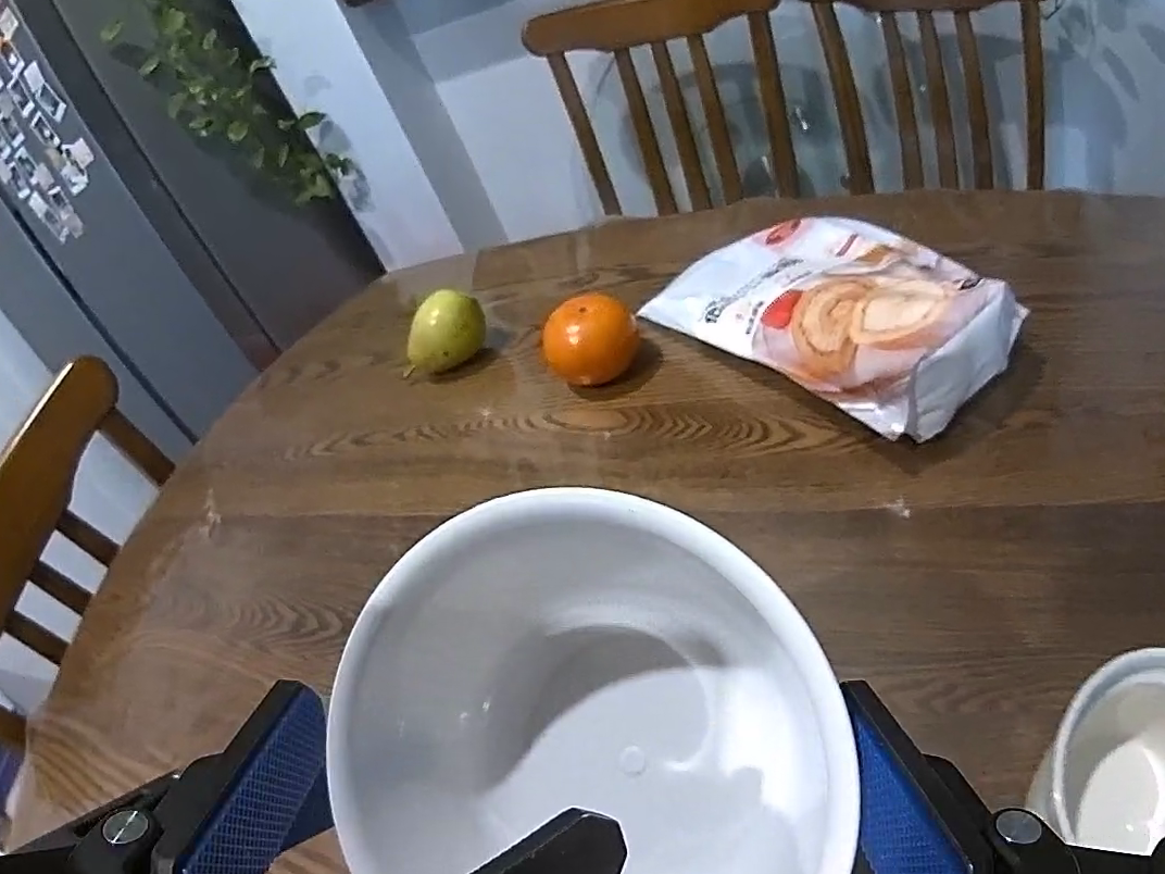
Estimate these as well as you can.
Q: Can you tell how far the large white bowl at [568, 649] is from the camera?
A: Seen from the camera, the large white bowl at [568, 649] lies at a depth of 0.152 m.
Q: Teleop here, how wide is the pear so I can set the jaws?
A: The width across the pear works out to 0.056 m.
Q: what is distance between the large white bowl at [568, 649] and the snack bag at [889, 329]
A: From the large white bowl at [568, 649] to the snack bag at [889, 329] it is 0.239 m.
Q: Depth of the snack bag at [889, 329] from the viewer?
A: The scene depth at the snack bag at [889, 329] is 0.291 m.
